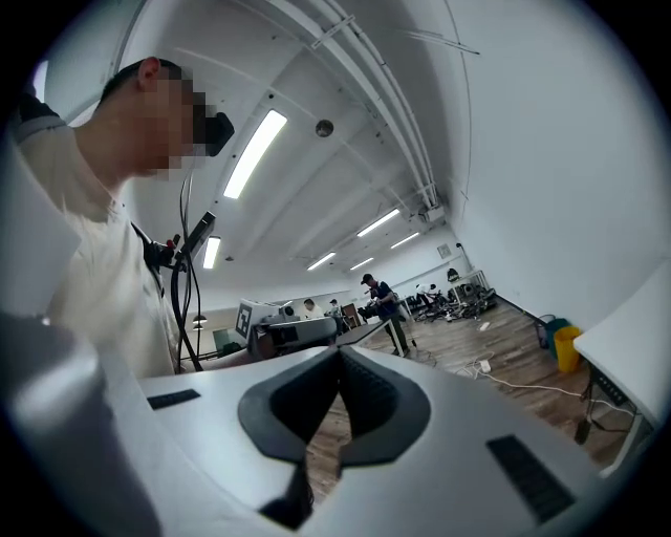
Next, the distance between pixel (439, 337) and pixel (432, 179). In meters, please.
3.15 metres
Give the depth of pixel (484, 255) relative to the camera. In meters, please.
2.92 metres
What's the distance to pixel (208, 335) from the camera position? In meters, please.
3.41 metres
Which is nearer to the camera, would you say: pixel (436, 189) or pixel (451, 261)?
pixel (436, 189)
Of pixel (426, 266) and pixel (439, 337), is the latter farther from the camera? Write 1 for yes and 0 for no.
0
